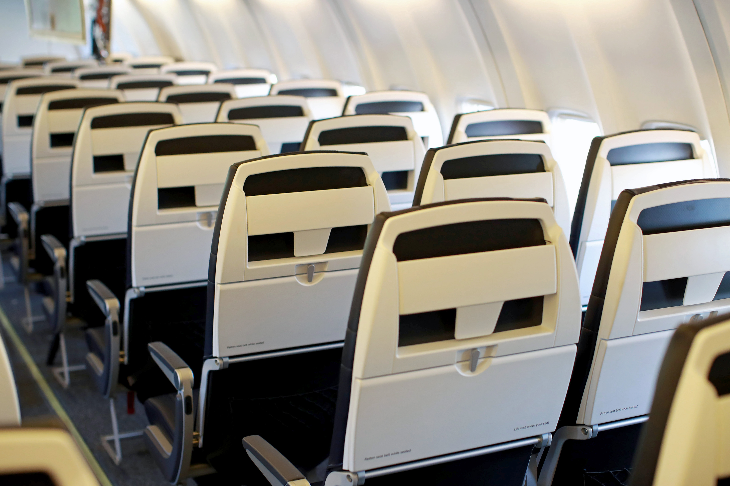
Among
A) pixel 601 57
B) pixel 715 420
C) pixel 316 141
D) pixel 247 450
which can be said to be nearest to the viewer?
pixel 715 420

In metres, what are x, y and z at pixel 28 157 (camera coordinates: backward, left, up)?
(-5.10, 2.62, 0.67)

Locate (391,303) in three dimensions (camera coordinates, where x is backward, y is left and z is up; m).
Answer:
(-1.40, -0.06, -0.13)

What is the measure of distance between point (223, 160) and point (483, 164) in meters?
1.12

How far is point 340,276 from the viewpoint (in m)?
2.20

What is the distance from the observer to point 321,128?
338 centimetres

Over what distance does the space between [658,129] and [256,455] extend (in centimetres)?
236

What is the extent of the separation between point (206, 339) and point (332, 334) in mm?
427

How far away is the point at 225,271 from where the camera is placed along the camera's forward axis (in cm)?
202

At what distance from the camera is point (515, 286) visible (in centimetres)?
153

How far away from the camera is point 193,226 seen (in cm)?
280

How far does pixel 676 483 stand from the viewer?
2.79 ft

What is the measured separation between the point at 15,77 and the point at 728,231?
8305 millimetres

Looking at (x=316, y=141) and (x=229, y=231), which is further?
(x=316, y=141)

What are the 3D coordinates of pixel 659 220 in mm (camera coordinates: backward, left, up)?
(-1727, -777, 61)

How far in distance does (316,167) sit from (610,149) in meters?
1.31

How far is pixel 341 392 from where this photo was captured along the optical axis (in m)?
1.46

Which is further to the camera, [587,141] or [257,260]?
[587,141]

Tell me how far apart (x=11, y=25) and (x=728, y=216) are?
80.1 ft

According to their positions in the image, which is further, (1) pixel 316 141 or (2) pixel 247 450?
(1) pixel 316 141

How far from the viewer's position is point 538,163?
2742 millimetres

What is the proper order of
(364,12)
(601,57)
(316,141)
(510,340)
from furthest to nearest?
(364,12) > (601,57) > (316,141) > (510,340)

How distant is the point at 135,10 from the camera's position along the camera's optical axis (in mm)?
19359
